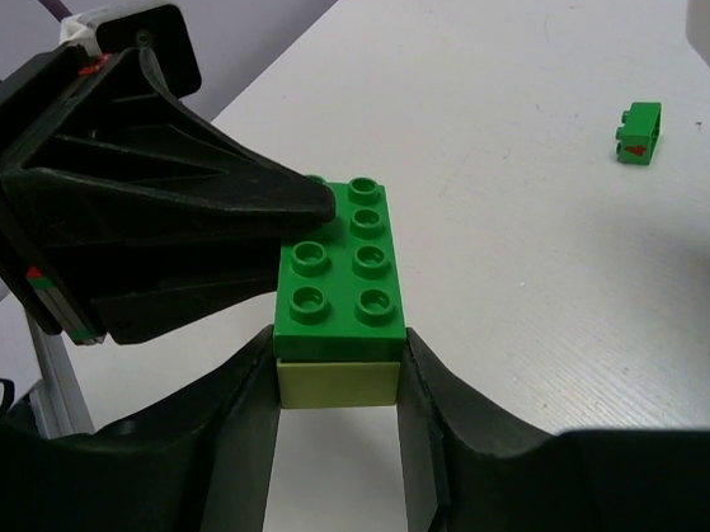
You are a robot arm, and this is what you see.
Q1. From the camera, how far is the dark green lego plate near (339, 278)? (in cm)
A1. 13.2 cm or so.

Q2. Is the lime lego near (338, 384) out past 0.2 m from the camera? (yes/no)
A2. no

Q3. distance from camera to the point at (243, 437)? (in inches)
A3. Depth: 3.6 in.

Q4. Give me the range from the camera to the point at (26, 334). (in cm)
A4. It's 59.4 cm away.

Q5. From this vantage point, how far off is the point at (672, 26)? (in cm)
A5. Looks like 42.3 cm.

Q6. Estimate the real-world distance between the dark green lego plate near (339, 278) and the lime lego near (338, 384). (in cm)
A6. Best guess: 2.7 cm.

